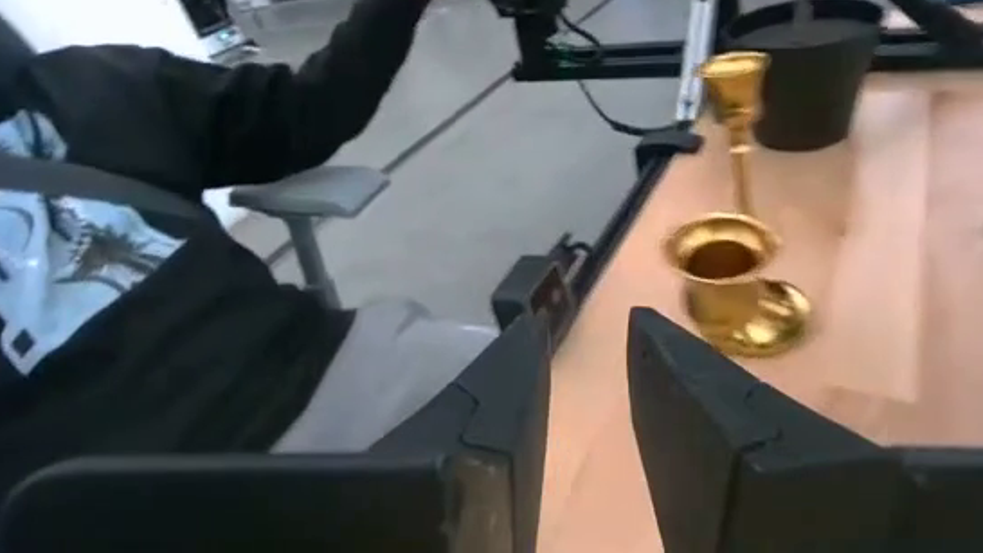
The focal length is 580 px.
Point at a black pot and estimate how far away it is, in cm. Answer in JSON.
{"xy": [820, 51], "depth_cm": 42.6}
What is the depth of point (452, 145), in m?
2.70
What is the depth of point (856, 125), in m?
0.51
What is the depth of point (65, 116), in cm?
58.3
